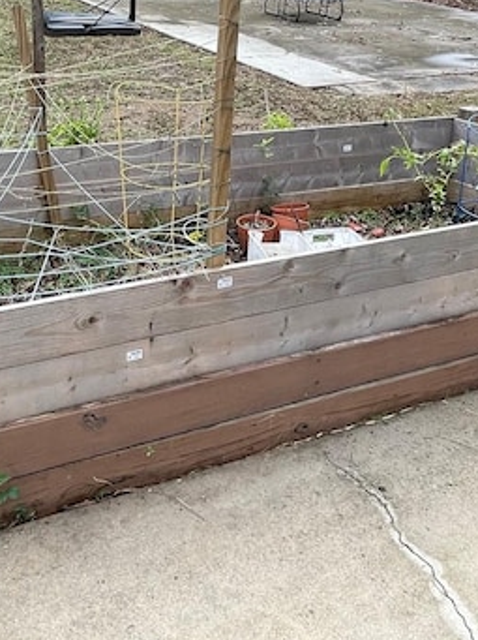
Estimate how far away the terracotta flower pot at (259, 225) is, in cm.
335.9
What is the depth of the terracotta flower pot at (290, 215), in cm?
350.1
